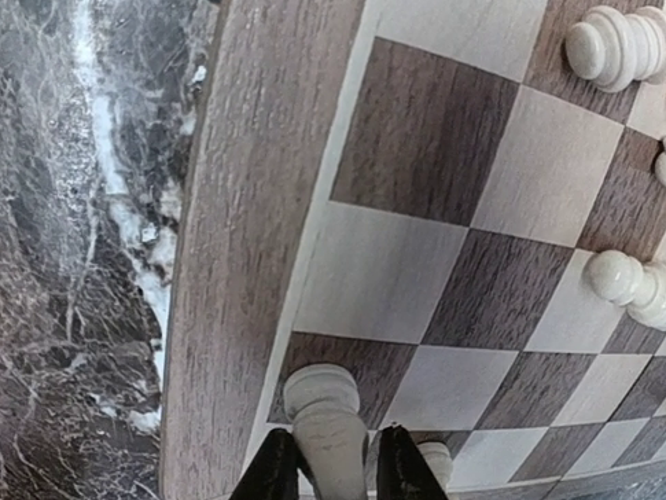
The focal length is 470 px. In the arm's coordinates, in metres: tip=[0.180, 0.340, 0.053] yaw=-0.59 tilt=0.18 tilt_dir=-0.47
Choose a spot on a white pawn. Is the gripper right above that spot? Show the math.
White pawn: pixel (658, 294)
Spot straight below the gripper: (337, 449)
Gap right in the picture ≈ 0.079 m
Gap up in the picture ≈ 0.028 m
Picture right, in the arm's axes = (cos(yaw), sin(yaw)) = (cos(-0.59), sin(-0.59)) = (0.831, -0.556)
Picture up, in the arm's axes = (-sin(yaw), cos(yaw)) = (0.556, 0.831)
Move = gap right * picture right + gap up * picture up = 0.079 * (0.831, -0.556) + 0.028 * (0.556, 0.831) = (0.081, -0.021) m
New position = tip + move = (0.180, 0.340) + (0.081, -0.021) = (0.261, 0.319) m
Distance to move = sqrt(0.081^2 + (-0.021)^2) = 0.084 m
Lined up (within 0.02 m)? 0.084 >= 0.02, so no
